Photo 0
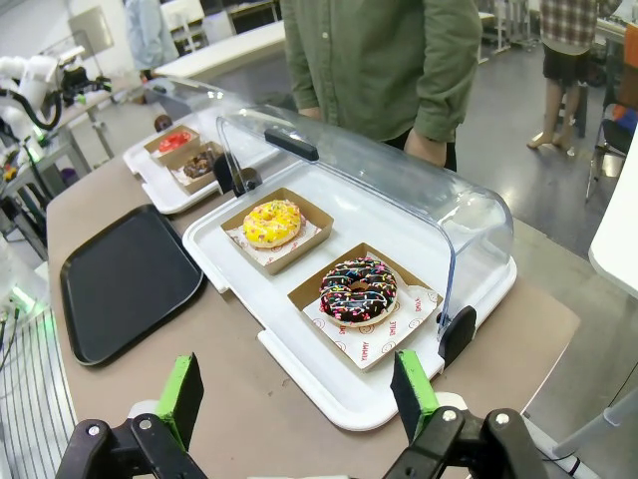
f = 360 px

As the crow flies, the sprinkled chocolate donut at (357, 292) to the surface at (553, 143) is 83.2 inches.
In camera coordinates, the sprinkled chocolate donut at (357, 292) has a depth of 16.1 inches.
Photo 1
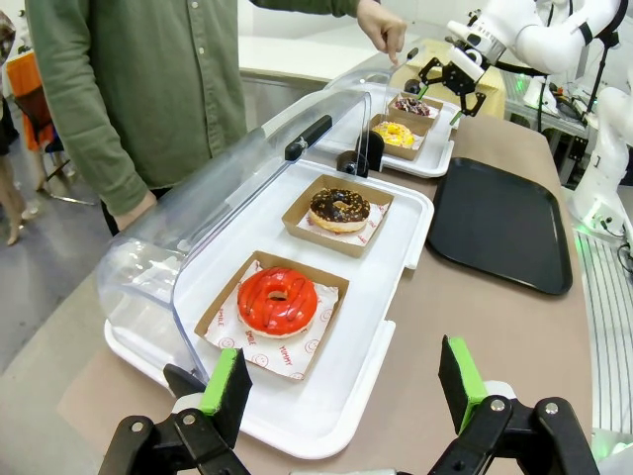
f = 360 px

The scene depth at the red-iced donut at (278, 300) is 15.9 inches.
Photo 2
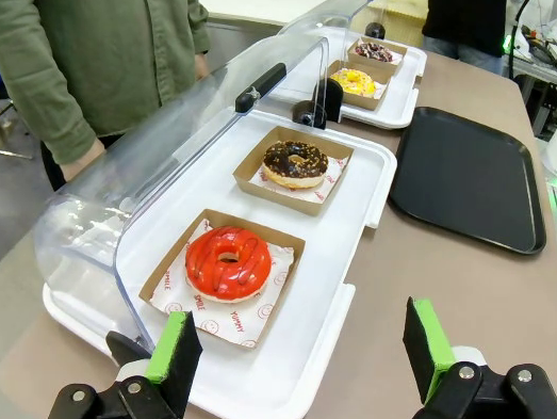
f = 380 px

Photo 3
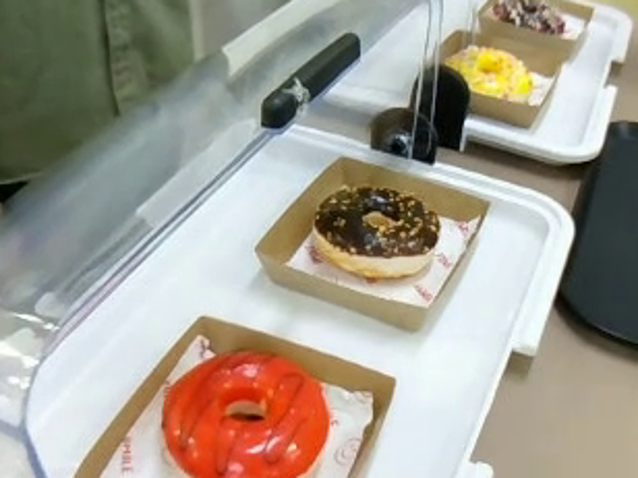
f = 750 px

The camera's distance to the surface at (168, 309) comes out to 19.9 inches.
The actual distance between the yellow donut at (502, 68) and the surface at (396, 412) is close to 17.7 inches.
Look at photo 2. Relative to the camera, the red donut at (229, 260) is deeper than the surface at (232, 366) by 2.3 inches.
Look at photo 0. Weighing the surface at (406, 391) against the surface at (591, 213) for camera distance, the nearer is the surface at (406, 391).
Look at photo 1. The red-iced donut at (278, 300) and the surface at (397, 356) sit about 6.0 inches from each other.
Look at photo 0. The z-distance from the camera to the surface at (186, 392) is 4.5 inches.
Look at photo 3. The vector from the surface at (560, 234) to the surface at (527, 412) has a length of 6.6 inches.
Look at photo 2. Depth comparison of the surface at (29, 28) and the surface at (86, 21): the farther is the surface at (86, 21).
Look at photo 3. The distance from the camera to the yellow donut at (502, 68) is 29.8 inches.
